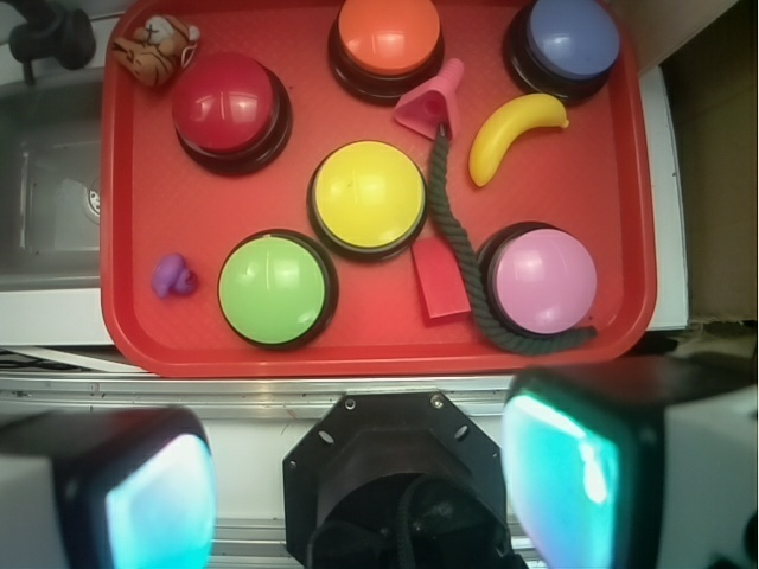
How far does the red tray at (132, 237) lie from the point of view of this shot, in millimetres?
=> Close to 288 mm.
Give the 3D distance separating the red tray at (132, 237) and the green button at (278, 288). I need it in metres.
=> Just about 0.128 m.
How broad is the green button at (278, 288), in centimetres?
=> Approximately 7.0 cm.
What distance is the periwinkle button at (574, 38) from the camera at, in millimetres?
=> I'd estimate 261 mm.
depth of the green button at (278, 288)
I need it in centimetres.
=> Close to 25.6 cm.
